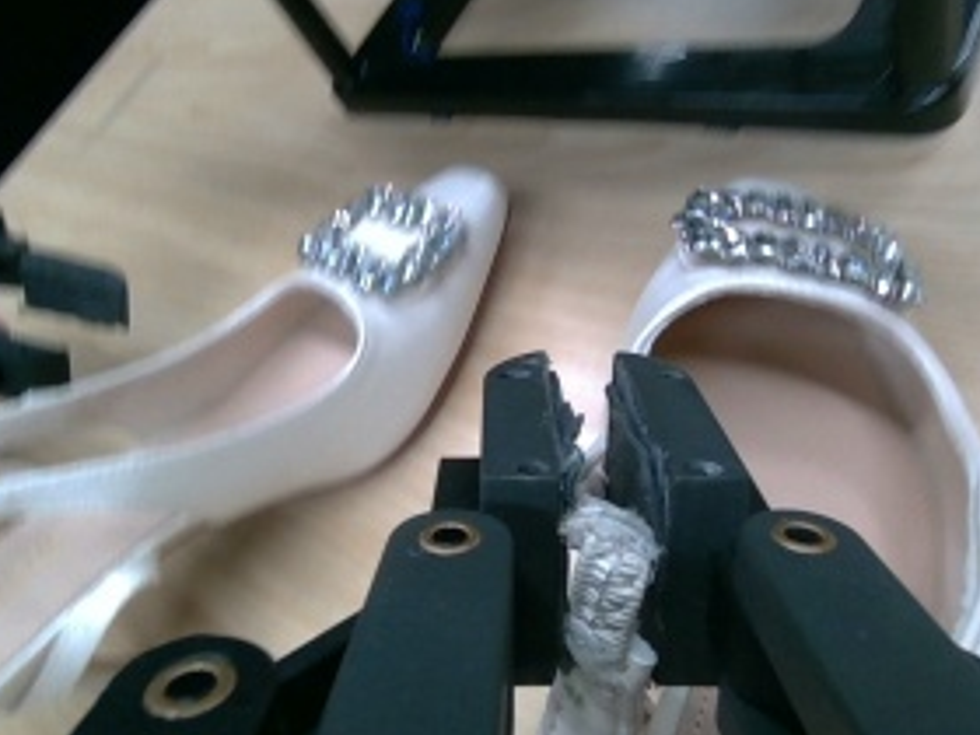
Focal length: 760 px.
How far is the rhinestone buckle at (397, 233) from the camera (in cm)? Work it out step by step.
Real span: about 3.9 cm
Edge pixels: (339, 276), (438, 204)
Span in the image = sqrt((438 - 339)^2 + (276 - 204)^2) = 122 px
Distance from the camera = focal length * real span / span in the image = 760 * 3.9 / 122 = 24.3 cm
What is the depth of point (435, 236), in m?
0.238
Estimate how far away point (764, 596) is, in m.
0.066
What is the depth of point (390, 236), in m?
0.244
